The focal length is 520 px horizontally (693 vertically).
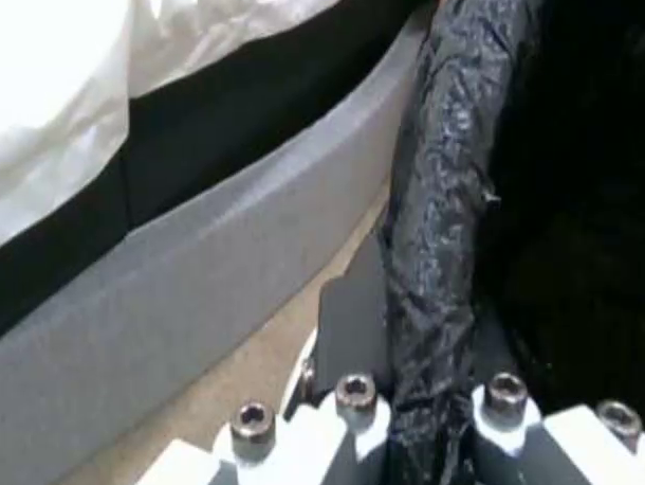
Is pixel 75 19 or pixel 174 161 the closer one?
pixel 75 19

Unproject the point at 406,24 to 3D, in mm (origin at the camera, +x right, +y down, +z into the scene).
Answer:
(159, -305, 972)

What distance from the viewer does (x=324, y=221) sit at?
0.79 meters

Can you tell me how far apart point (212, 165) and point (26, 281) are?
21.8cm

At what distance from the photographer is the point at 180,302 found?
0.60 metres

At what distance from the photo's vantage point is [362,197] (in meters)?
0.87

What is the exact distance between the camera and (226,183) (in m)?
0.63

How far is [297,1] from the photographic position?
618 mm

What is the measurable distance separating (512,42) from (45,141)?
339mm

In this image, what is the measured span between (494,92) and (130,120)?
449mm

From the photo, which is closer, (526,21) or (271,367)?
(526,21)

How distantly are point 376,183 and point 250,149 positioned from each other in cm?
31.4

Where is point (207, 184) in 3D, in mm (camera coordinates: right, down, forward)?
(-132, -50, 611)

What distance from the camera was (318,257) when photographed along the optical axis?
80.8 centimetres

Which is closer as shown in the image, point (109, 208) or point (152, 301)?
point (109, 208)

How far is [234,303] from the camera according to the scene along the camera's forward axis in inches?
26.87

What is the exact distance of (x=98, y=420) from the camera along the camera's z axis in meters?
0.58

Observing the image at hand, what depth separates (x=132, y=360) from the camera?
22.93 inches

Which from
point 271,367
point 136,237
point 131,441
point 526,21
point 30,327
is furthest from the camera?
point 271,367

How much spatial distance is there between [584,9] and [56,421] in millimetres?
552

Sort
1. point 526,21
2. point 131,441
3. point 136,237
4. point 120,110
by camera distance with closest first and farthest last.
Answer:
1. point 526,21
2. point 120,110
3. point 136,237
4. point 131,441

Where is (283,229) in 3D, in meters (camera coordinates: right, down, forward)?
(-0.051, -0.013, 0.708)

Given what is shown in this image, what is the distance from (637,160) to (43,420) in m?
0.54
